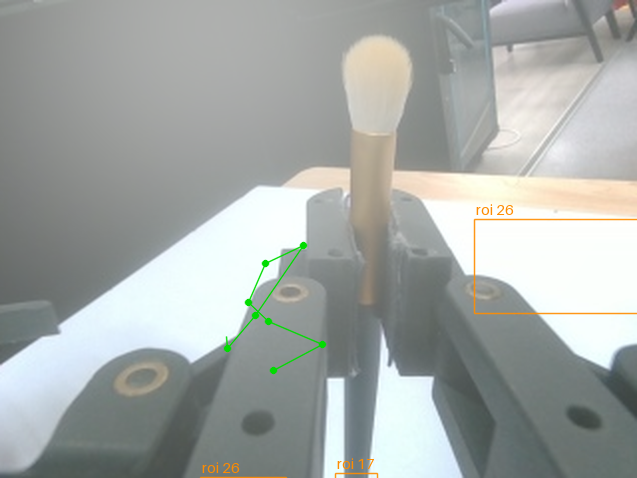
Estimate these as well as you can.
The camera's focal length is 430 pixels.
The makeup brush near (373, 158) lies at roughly 0.3 feet from the camera.
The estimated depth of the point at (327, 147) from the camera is 5.2 feet.
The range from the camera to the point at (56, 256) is 3.5 feet.
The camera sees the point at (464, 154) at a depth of 5.7 feet.
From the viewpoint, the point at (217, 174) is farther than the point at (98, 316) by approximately 3.0 feet.
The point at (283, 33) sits 4.4 feet from the camera.
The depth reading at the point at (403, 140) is 4.9 feet.
